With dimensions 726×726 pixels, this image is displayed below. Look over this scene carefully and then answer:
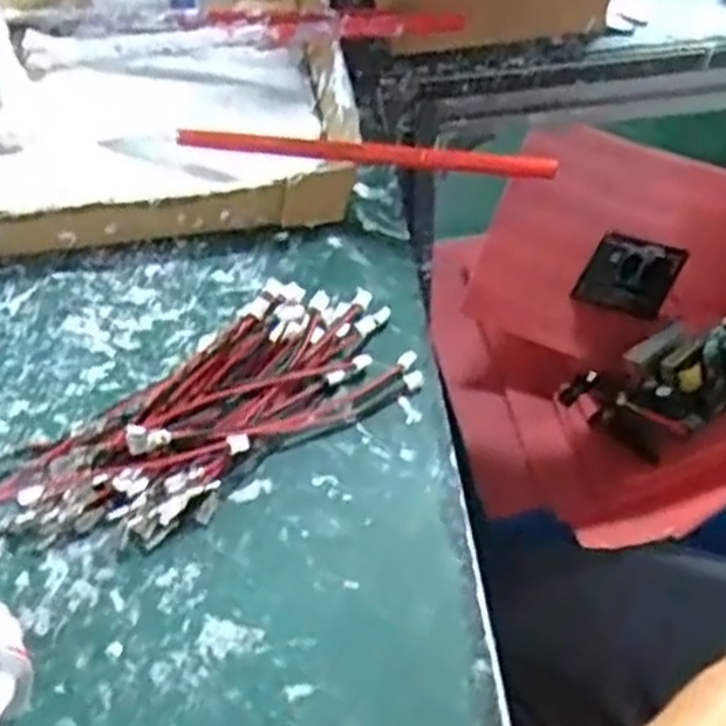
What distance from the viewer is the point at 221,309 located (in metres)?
0.45

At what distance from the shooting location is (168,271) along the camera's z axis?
1.539ft

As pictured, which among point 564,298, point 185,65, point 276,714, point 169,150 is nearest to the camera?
point 276,714

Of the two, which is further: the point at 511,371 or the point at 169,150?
the point at 511,371

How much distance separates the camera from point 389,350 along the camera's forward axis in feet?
1.43

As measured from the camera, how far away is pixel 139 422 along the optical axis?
0.39 meters

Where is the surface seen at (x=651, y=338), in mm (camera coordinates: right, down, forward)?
(294, -26, 938)

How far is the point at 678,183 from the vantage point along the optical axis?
105.7cm

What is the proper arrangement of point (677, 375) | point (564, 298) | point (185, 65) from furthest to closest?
1. point (564, 298)
2. point (677, 375)
3. point (185, 65)

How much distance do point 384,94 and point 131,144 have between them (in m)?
0.16

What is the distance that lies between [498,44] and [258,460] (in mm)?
311

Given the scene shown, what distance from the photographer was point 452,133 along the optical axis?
1.991ft

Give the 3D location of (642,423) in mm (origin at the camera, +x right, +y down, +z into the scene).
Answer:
(263, 56, 868)

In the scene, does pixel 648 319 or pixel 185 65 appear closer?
pixel 185 65

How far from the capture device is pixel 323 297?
1.463ft

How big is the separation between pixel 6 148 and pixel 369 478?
11.66 inches

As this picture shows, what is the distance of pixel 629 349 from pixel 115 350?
64.9 cm

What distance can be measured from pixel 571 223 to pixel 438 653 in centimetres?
73.1

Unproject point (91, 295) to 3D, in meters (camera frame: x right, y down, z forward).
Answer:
(-0.139, -0.034, 0.460)

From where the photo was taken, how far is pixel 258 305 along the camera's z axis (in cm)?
42.3

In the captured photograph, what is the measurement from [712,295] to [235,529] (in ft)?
2.67

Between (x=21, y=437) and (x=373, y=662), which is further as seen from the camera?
(x=21, y=437)

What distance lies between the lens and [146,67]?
56.6 cm
